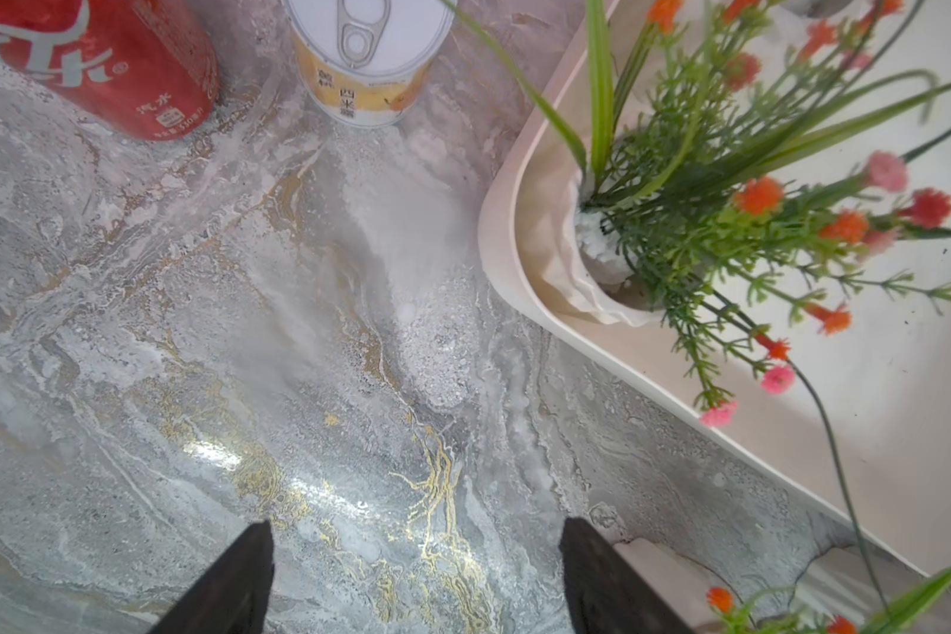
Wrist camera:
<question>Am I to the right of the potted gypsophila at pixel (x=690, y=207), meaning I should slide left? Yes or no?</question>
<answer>No.</answer>
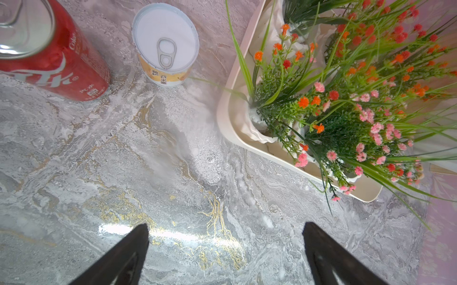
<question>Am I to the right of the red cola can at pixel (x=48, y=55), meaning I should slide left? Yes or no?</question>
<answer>Yes.</answer>
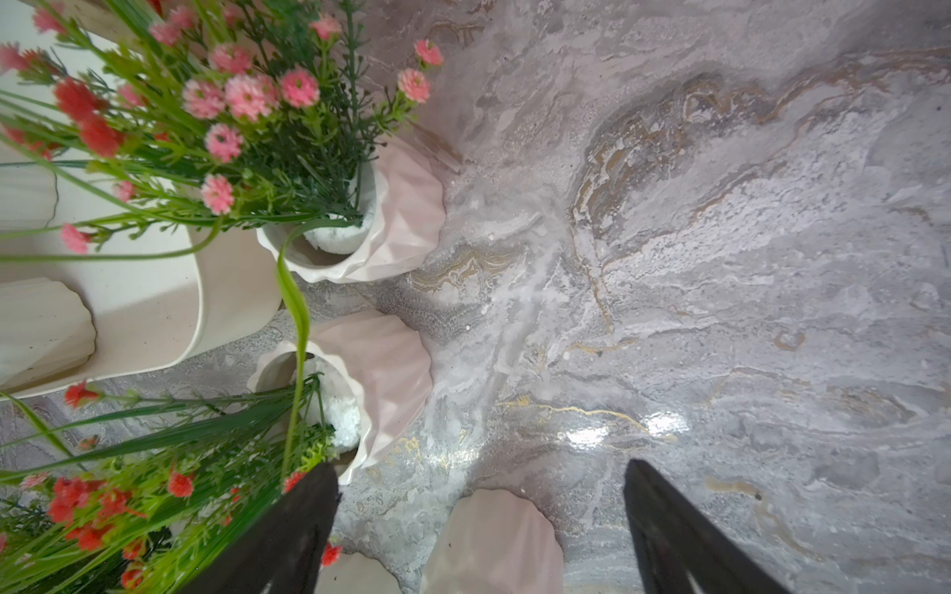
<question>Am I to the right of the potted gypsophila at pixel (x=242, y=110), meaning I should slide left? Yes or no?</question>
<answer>Yes.</answer>
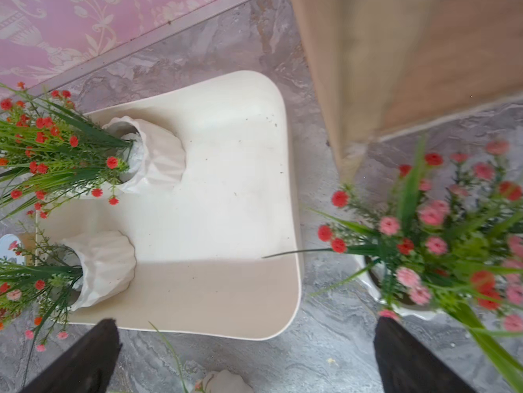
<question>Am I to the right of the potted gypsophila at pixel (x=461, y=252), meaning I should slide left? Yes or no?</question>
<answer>No.</answer>
